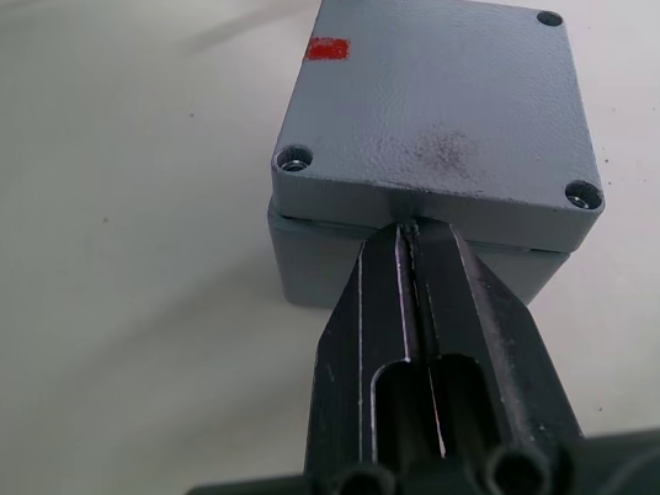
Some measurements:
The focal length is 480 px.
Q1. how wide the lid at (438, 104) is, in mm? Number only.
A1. 67

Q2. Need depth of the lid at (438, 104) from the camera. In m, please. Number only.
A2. 0.110

